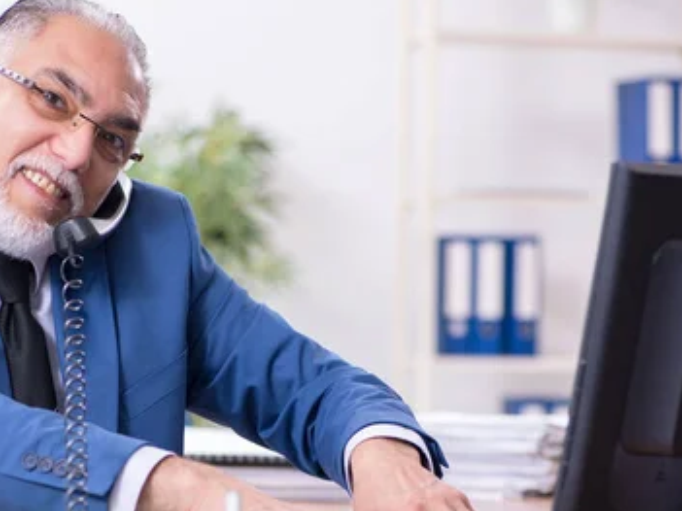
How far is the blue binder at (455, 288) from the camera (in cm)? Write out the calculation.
Edges: (455, 236), (454, 354)
Real size ≈ 32.5 cm
Size in pixels = √((455 − 454)² + (354 − 236)²) = 118 px
Focal length ≈ 1740 px
Distance from the camera = focal length × real size / size in pixels = 1740 × 32.5 / 118 = 479.2 cm
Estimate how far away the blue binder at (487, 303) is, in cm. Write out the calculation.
Edges: (491, 237), (487, 355)
Real size ≈ 32.4 cm
Size in pixels = √((491 − 487)² + (355 − 237)²) = 118 px
Distance from the camera = focal length × real size / size in pixels = 1740 × 32.4 / 118 = 477.8 cm
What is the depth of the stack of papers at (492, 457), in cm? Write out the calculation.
Edges: (419, 421), (567, 425)
Real size ≈ 22.5 cm
Size in pixels = √((567 − 419)² + (425 − 421)²) = 148 px
Distance from the camera = focal length × real size / size in pixels = 1740 × 22.5 / 148 = 264.5 cm
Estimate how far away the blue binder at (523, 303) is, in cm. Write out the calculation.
Edges: (525, 236), (522, 356)
Real size ≈ 32.9 cm
Size in pixels = √((525 − 522)² + (356 − 236)²) = 120 px
Distance from the camera = focal length × real size / size in pixels = 1740 × 32.9 / 120 = 477.1 cm
